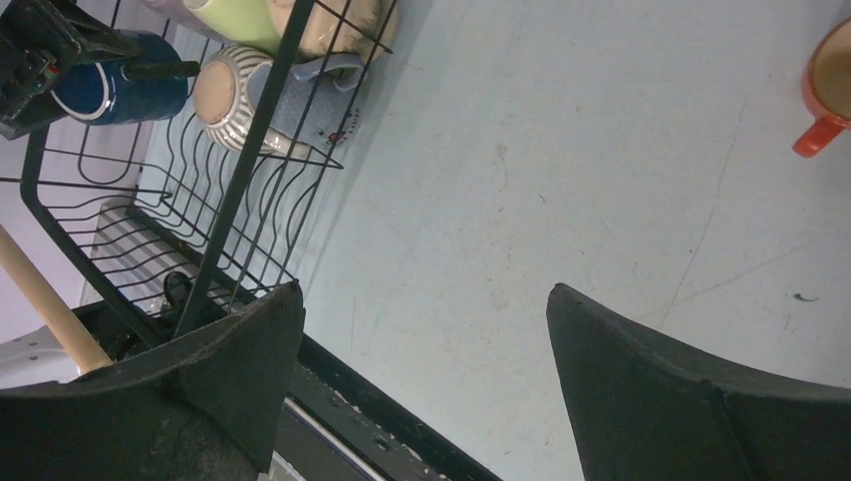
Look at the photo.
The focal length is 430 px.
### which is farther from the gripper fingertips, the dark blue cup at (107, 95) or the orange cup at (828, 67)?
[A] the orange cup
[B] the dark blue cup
B

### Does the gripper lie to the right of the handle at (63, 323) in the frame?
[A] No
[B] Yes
B

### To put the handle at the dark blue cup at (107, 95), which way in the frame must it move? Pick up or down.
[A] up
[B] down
A

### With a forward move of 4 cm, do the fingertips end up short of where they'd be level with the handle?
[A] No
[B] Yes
B

